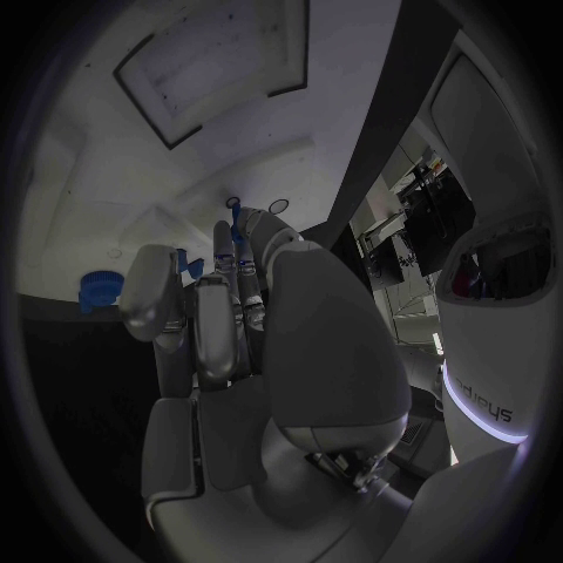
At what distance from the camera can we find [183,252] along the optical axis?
0.504 ft

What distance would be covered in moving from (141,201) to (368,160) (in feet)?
0.73

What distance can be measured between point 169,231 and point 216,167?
70 millimetres

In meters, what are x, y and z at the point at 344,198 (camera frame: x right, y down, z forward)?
(0.101, -0.098, 0.214)

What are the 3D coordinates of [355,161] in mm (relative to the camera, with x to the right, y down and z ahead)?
(85, -103, 140)

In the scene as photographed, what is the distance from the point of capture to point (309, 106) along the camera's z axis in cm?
7.5

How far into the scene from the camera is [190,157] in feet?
0.26

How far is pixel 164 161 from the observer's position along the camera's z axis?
7.1 cm

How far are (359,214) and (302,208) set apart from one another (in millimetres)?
1515

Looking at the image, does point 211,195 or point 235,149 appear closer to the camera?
point 235,149

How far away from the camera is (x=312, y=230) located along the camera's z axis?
286 millimetres

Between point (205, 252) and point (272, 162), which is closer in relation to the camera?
point (272, 162)

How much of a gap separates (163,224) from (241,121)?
0.309 feet

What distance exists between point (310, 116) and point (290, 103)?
1.8 cm

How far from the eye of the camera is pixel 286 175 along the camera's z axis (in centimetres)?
12.1

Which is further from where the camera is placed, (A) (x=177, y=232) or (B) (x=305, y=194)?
(B) (x=305, y=194)

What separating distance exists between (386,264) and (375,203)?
1.567 ft

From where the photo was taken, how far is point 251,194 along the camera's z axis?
0.417 ft

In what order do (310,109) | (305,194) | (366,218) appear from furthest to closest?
(366,218), (305,194), (310,109)

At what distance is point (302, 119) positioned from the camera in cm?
8.3

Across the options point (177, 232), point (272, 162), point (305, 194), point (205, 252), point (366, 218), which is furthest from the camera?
point (366, 218)

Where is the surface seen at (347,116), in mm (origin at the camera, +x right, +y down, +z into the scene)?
(53, -98, 87)

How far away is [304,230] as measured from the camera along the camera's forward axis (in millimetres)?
272
